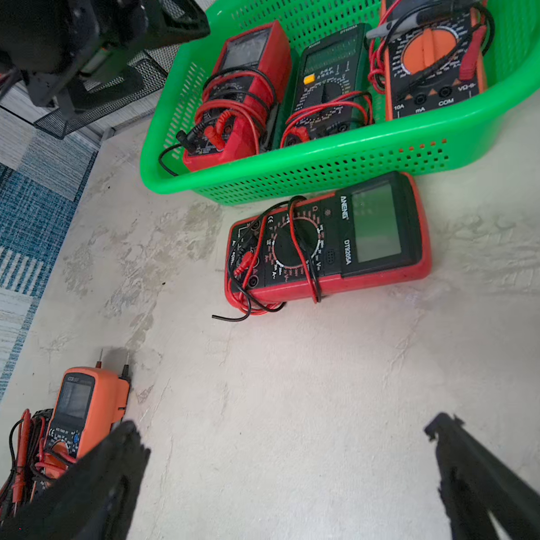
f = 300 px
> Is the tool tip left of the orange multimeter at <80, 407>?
No
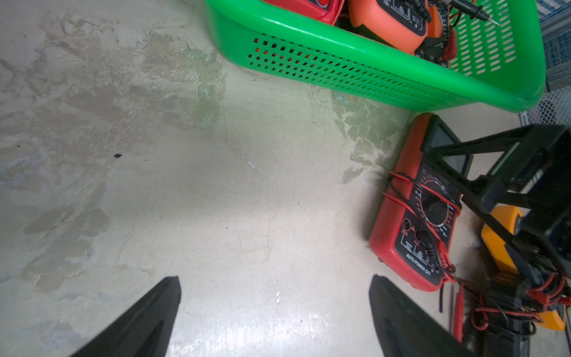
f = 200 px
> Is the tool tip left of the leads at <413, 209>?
Yes
